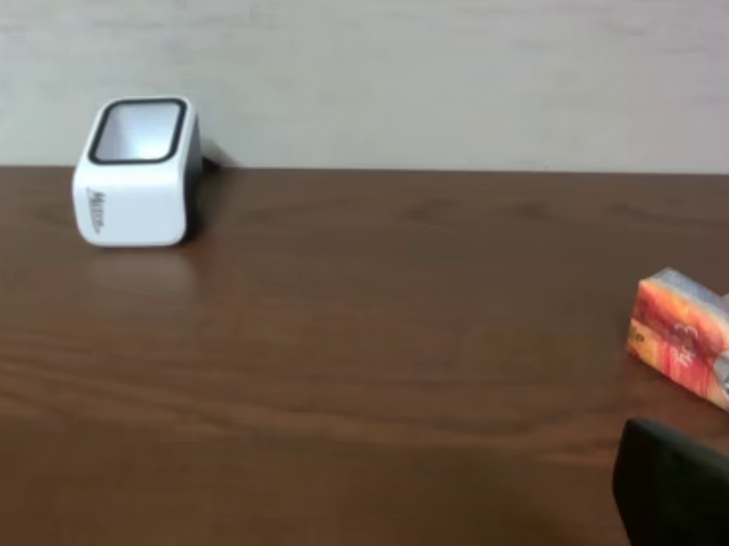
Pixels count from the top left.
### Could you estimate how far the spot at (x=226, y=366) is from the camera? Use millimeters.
It's about 370 mm away.

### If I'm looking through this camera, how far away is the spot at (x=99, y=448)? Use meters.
The depth is 0.313 m.

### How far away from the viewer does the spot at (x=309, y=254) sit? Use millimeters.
Approximately 482 mm.

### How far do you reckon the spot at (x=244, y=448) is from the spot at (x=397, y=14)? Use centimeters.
I get 39.2 cm.

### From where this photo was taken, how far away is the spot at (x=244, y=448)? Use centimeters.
Roughly 31.8 cm from the viewpoint.

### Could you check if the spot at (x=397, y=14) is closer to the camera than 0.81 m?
yes

